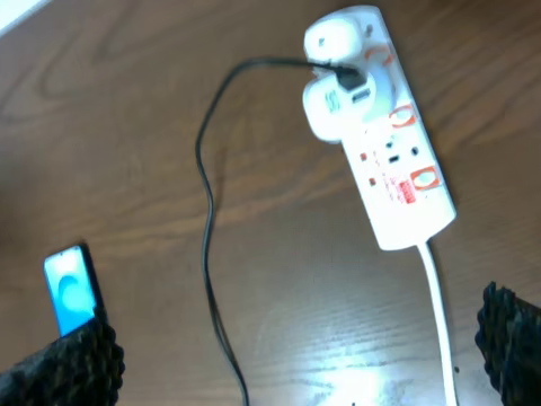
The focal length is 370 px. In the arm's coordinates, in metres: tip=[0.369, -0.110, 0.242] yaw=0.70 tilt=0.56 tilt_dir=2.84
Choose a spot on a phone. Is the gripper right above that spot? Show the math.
Phone: pixel (71, 281)
Spot straight below the gripper: (375, 250)
Offset right in the image ≈ -0.366 m
Offset up in the image ≈ -0.053 m
Image right, in the arm's axes = (cos(yaw), sin(yaw)) = (cos(0.70), sin(0.70)) = (0.765, 0.644)
Image up, in the arm's axes = (-sin(yaw), cos(yaw)) = (-0.644, 0.765)
Move = offset right · image right + offset up · image up = -0.366 · (0.765, 0.644) + (-0.053) · (-0.644, 0.765) = (-0.246, -0.276) m
Goal = tip + move = (0.369, -0.110) + (-0.246, -0.276) = (0.123, -0.386) m
Length of the move = √((-0.246)² + (-0.276)²) = 0.370 m
Lined up (within 0.02 m)? 0.370 ≥ 0.02, so no
